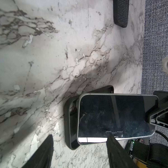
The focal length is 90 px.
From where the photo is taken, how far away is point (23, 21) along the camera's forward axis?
8.6 centimetres

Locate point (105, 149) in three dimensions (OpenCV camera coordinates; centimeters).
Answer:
(1.6, 4.7, 7.2)

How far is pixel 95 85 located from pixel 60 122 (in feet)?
0.311

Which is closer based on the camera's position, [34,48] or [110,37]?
[34,48]

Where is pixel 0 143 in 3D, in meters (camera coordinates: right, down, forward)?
(-0.072, 0.048, 0.077)

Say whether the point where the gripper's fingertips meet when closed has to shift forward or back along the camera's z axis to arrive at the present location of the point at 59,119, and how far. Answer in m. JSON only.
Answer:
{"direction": "forward", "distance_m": 0.031}

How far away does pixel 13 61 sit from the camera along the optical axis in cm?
8.2

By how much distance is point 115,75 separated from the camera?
261 millimetres

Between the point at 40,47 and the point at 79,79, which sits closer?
the point at 40,47

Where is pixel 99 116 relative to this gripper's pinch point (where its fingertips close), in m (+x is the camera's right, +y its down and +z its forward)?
(0.028, -0.008, 0.047)

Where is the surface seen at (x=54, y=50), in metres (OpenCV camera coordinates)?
(-0.036, -0.038, 0.112)

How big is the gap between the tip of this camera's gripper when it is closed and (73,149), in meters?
0.059

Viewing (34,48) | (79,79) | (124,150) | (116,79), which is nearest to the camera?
(124,150)

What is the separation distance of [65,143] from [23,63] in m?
0.116

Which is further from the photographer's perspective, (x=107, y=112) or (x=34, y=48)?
(x=107, y=112)

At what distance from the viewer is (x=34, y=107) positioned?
9.7 cm

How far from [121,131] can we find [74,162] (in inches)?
3.60

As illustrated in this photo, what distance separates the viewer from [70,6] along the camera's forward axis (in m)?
0.127

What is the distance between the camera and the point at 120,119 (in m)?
0.151

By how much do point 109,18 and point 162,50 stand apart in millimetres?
488

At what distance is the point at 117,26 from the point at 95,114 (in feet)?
0.732

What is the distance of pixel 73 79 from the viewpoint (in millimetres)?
141

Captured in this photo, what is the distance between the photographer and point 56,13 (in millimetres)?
111

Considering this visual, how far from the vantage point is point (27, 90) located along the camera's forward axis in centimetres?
9.2

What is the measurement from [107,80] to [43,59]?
0.162m

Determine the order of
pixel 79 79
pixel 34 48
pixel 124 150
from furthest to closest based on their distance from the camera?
pixel 79 79 > pixel 34 48 > pixel 124 150

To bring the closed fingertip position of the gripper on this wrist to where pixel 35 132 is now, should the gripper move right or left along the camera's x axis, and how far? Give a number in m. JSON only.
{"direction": "left", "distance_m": 0.048}
